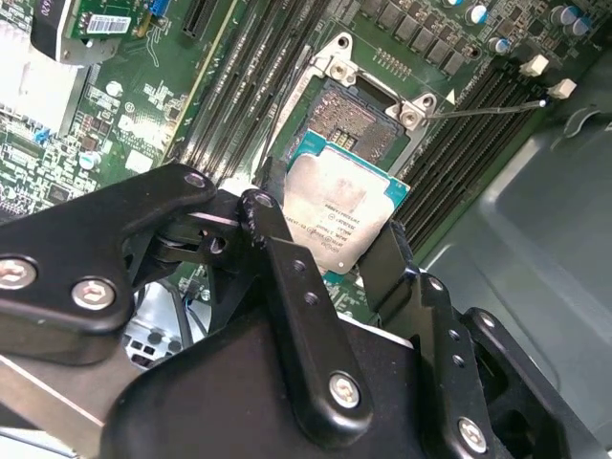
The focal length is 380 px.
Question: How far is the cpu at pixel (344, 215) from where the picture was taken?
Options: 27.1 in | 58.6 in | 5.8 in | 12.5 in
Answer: 5.8 in

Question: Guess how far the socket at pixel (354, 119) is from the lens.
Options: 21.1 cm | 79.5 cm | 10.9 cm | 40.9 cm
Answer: 21.1 cm

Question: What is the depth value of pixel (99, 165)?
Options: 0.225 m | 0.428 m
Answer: 0.225 m

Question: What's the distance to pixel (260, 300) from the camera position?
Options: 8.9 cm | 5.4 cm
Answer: 8.9 cm

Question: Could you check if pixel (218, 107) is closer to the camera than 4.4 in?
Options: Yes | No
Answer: No

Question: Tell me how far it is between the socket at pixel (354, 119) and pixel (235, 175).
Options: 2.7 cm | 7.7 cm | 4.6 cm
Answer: 7.7 cm

